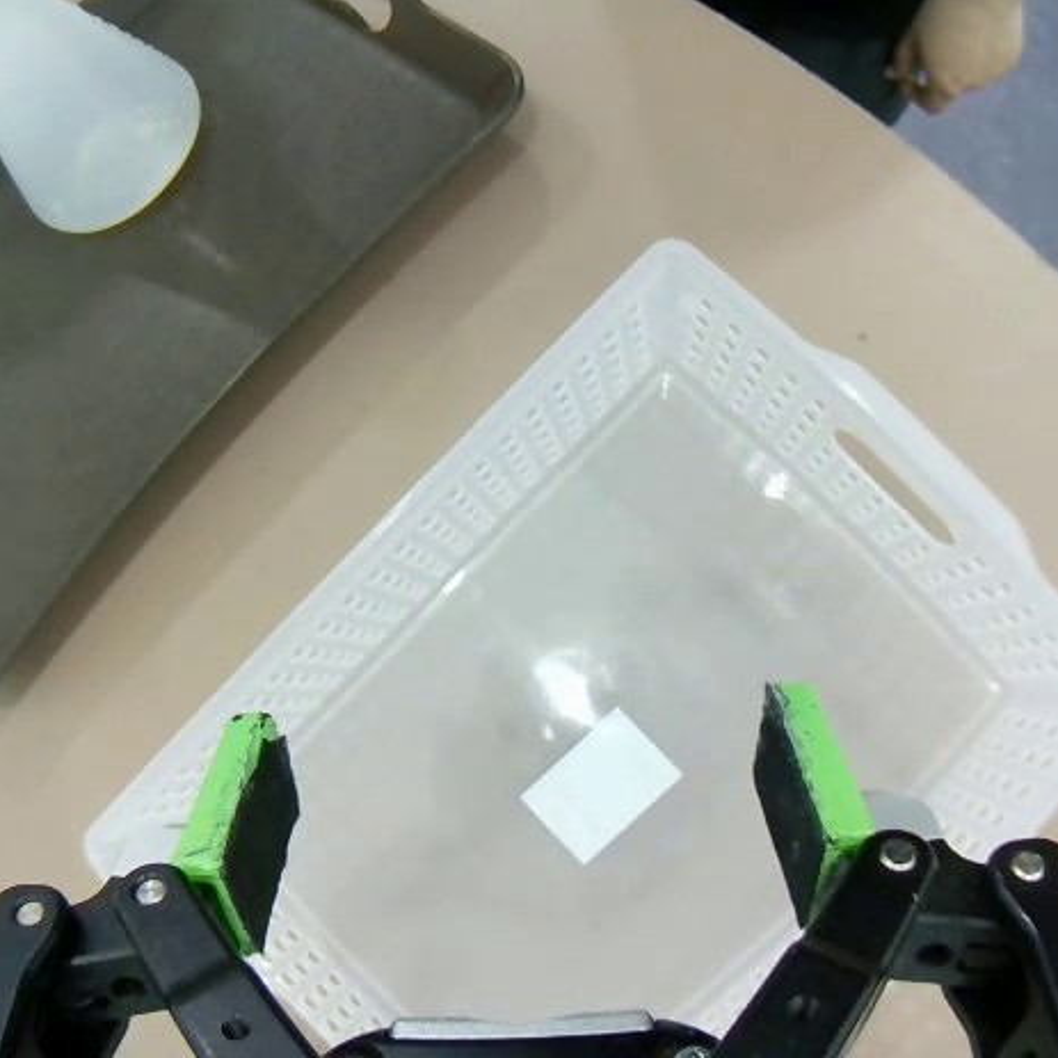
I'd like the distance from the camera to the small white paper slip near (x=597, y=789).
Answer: 30.0 cm
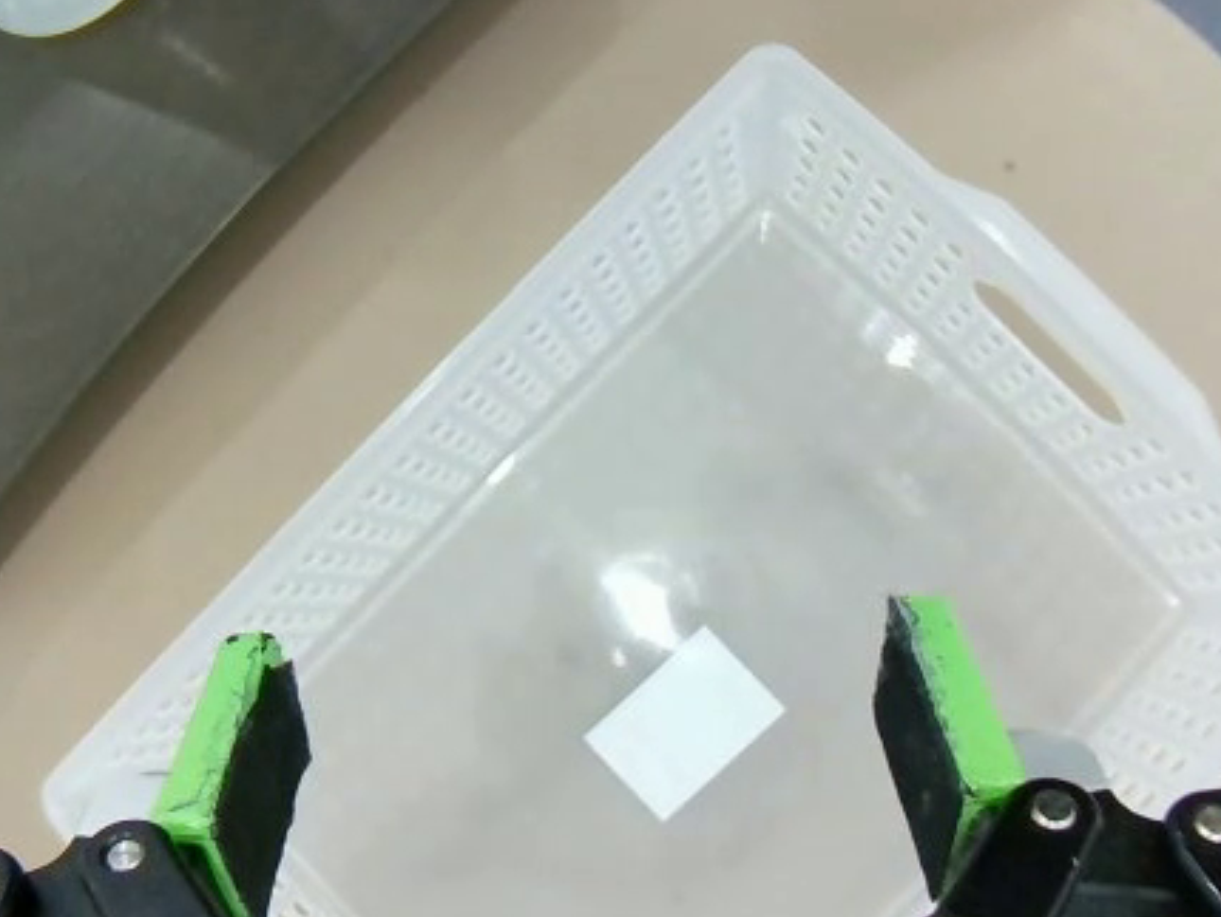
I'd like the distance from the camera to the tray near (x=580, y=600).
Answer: 30.9 cm
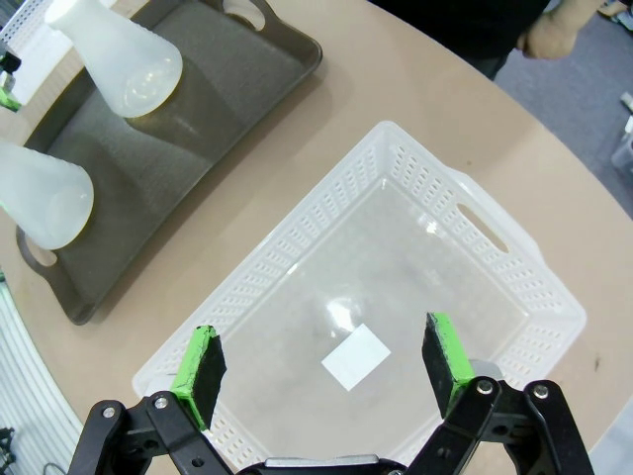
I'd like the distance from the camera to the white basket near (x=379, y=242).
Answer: 30.9 cm
